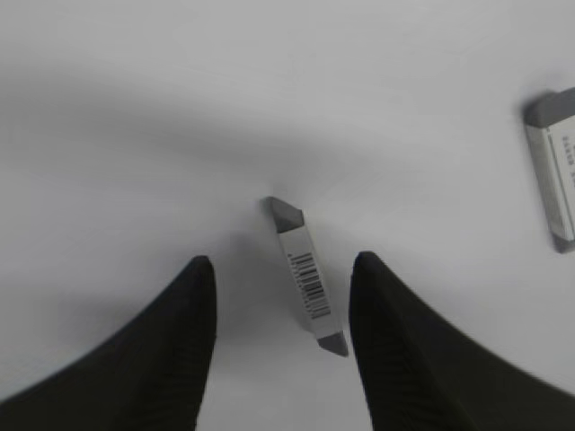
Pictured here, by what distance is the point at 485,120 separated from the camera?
15.0 cm

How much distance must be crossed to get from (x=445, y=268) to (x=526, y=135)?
5.5 centimetres

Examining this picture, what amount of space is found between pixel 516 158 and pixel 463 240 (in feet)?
0.112

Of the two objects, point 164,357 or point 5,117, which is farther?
point 5,117

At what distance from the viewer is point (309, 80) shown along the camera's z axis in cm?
14.4

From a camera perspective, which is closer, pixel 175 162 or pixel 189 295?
pixel 189 295

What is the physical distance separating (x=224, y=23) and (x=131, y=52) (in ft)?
0.101

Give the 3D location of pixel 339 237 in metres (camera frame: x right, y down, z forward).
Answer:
(0.018, 0.014, 0.162)

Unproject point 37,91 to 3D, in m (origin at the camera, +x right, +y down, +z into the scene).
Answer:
(-0.081, -0.035, 0.143)

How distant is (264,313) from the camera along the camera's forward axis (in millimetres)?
171

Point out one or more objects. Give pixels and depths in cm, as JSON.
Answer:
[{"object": "small grey-white eraser", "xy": [304, 275], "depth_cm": 15.1}]

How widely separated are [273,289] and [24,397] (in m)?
0.110

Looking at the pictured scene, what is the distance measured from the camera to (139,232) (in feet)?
0.523

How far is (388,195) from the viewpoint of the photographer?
0.158 metres

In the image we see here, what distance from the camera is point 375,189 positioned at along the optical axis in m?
0.157

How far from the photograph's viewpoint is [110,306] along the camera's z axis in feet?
0.553

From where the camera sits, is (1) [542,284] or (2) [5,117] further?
(1) [542,284]

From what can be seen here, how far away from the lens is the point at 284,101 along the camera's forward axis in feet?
0.480
